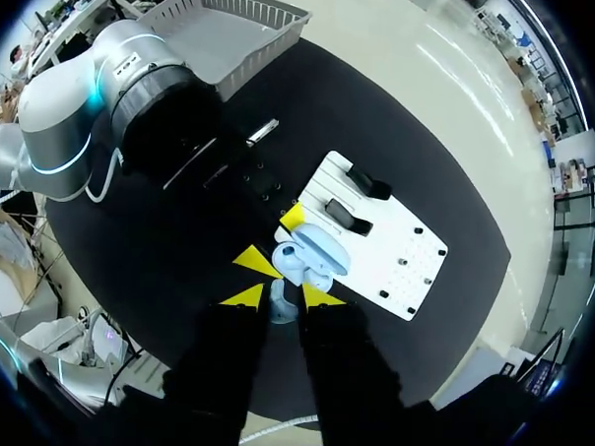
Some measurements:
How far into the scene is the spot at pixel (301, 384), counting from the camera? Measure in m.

0.285 metres

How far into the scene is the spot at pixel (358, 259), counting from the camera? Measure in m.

0.294 metres

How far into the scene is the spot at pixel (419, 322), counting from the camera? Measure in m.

0.316 metres

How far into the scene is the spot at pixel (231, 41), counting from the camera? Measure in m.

0.199 metres

